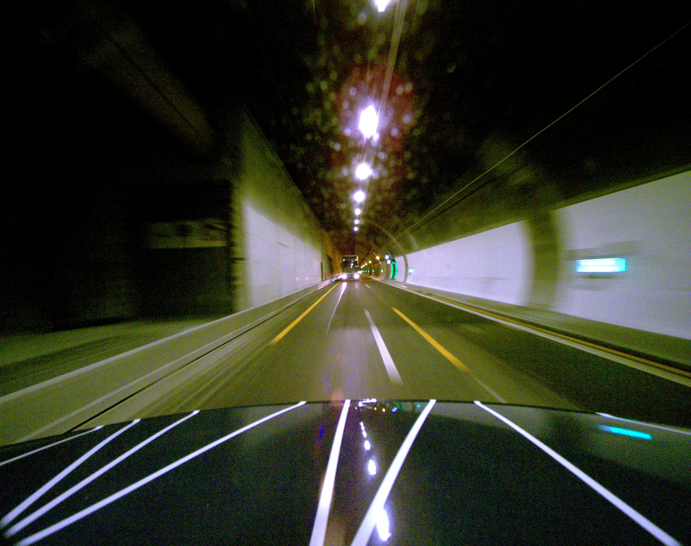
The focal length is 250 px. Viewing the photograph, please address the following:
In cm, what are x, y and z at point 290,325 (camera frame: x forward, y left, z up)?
(804, 176, -166)

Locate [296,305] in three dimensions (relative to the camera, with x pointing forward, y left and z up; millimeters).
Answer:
(12595, 2486, -1651)

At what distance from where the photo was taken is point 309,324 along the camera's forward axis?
8.12 metres

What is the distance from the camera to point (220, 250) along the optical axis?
36.1 feet

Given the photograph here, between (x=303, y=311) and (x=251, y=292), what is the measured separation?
229cm

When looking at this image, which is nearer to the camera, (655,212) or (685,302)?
(685,302)

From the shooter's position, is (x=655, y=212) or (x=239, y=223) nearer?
(x=655, y=212)

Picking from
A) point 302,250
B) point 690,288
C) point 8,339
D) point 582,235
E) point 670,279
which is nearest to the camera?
point 690,288

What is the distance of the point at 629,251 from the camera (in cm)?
550

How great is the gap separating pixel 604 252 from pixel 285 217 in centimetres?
1362

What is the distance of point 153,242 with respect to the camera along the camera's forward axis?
943 cm

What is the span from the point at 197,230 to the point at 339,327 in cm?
645

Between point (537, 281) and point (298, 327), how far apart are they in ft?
26.0

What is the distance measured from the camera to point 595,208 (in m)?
6.03

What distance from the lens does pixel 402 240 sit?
2470cm

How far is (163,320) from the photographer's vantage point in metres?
9.43

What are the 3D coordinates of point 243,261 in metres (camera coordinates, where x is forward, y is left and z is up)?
(9.04, 3.64, 0.39)

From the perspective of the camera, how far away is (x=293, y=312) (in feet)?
35.0

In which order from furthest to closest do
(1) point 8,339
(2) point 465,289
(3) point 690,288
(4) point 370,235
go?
(4) point 370,235 > (2) point 465,289 > (1) point 8,339 > (3) point 690,288

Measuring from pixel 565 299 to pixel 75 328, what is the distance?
48.2 ft

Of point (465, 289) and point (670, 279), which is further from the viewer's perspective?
point (465, 289)

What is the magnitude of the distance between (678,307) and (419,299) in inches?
371

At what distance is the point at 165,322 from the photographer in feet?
30.9
